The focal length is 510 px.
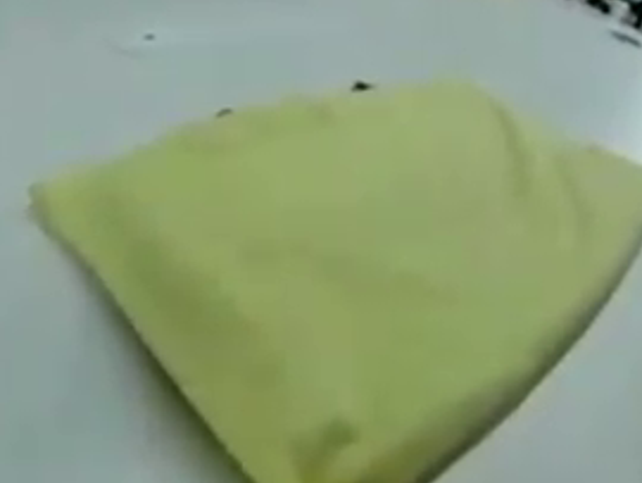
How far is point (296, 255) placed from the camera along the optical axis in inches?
7.86

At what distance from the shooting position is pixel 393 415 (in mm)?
149

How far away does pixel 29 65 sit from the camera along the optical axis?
34.1cm

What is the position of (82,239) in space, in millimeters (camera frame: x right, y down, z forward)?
(-102, -2, 199)

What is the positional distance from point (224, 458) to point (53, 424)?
0.187 ft

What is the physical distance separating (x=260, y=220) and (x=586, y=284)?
0.166 metres

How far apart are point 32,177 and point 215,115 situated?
0.380 ft

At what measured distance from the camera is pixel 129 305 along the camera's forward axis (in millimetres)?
174

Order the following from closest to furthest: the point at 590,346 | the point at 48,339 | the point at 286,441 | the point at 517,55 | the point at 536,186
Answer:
the point at 286,441 < the point at 48,339 < the point at 590,346 < the point at 536,186 < the point at 517,55

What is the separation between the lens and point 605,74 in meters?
0.658

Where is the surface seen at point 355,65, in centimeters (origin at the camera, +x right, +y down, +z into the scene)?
(3.1, -15.2, 41.8)

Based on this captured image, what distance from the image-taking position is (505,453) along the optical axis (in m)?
0.159

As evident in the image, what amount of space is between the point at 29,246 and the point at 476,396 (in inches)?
7.54

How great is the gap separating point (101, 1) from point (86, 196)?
16.20 inches

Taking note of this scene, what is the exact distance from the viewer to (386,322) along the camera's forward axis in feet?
0.591

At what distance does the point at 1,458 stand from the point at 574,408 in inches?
8.30

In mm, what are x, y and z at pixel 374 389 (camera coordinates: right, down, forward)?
(17, 47, 156)

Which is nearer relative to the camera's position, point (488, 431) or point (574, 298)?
point (488, 431)

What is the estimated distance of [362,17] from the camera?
56.2 cm

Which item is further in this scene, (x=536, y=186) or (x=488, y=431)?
(x=536, y=186)

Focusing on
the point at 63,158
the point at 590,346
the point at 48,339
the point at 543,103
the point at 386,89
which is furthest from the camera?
the point at 543,103

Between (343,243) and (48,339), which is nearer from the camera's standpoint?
(48,339)

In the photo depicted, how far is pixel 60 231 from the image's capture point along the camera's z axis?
0.203 metres
